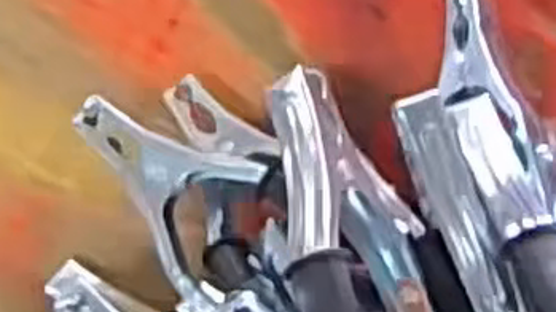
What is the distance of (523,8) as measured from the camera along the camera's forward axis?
533 millimetres

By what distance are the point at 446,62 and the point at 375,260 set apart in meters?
0.115

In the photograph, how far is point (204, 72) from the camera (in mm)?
548

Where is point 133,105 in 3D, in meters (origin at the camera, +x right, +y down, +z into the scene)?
(-0.072, -0.025, 0.553)

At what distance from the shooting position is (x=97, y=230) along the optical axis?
0.545 m

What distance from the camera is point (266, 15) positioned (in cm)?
54.6

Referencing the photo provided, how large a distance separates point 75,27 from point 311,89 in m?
0.180

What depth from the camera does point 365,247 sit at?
43.4 centimetres

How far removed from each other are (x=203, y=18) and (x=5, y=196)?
0.133 m

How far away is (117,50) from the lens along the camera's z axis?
553 millimetres

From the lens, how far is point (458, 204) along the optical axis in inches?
17.02

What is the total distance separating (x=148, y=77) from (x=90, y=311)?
0.483 feet

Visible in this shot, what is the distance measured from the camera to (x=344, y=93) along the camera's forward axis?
0.543 meters

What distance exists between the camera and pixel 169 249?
454mm

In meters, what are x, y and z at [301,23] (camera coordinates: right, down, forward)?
(0.012, -0.066, 0.544)

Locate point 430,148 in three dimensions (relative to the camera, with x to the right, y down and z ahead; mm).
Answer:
(62, -3, 438)

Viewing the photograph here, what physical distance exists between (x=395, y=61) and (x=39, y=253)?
202 millimetres

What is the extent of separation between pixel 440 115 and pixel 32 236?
0.739ft
